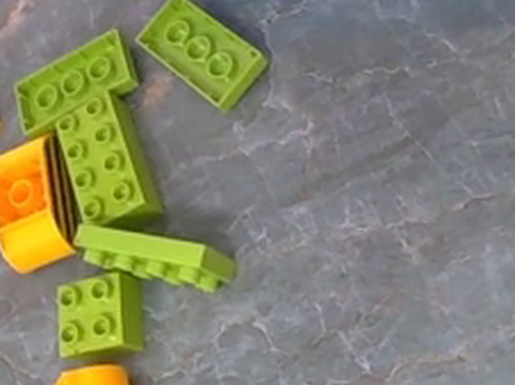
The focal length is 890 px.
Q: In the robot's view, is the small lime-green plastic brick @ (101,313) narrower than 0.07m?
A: yes
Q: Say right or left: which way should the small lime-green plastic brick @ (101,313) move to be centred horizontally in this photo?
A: right
